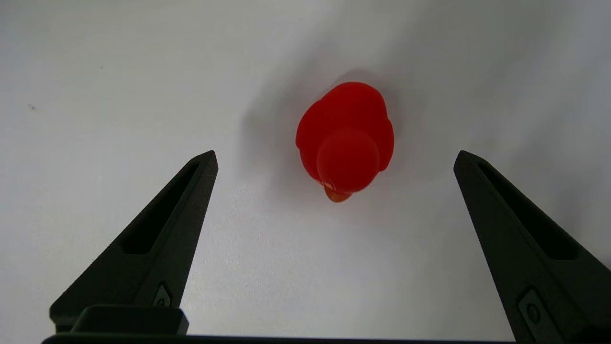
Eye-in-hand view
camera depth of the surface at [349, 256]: 0.179 meters
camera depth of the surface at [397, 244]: 0.181 meters
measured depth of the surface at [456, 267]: 0.186 meters
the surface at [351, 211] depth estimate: 0.177 meters
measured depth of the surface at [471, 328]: 0.190 meters
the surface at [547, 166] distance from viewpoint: 0.185 meters
